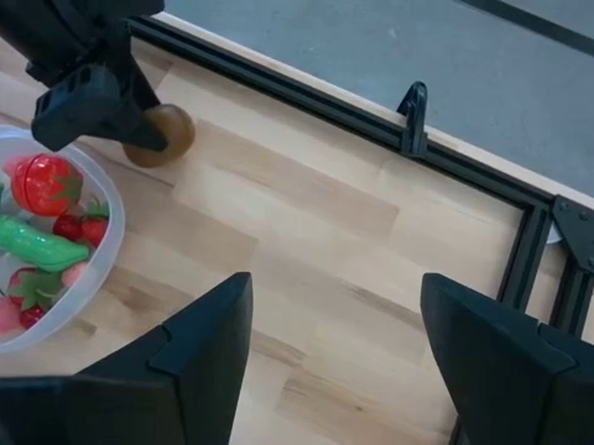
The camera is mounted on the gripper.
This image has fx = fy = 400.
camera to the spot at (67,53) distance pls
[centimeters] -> 27.3cm
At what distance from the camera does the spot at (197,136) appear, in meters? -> 0.406m
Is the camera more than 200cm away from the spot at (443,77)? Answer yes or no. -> no
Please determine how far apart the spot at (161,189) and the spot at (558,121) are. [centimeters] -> 141.2cm
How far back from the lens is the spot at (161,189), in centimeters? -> 39.2cm
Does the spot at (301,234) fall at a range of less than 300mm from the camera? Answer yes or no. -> no
